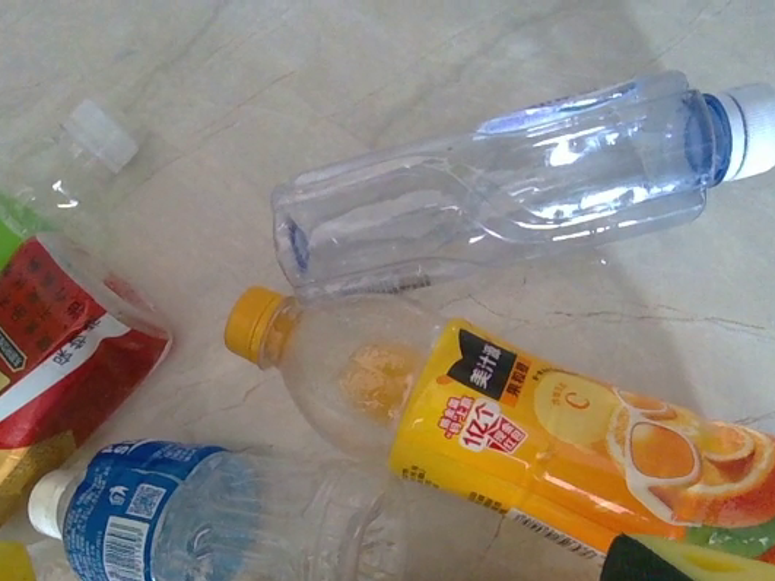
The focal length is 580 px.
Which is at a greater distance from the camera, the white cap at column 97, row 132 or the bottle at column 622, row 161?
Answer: The white cap
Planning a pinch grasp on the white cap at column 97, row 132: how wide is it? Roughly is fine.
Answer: 2 centimetres
